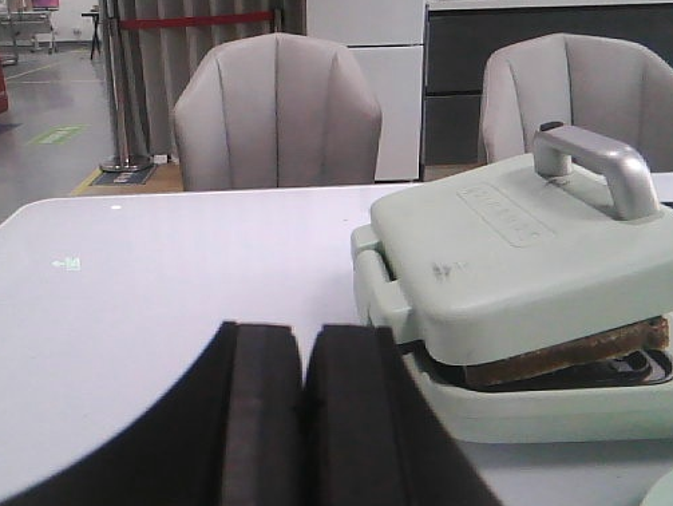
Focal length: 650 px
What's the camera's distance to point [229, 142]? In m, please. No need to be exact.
1.58
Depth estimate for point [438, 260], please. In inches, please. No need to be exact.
16
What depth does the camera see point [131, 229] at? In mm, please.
776
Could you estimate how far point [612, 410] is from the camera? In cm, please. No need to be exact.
37
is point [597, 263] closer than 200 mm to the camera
no
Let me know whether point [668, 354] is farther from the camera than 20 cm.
yes
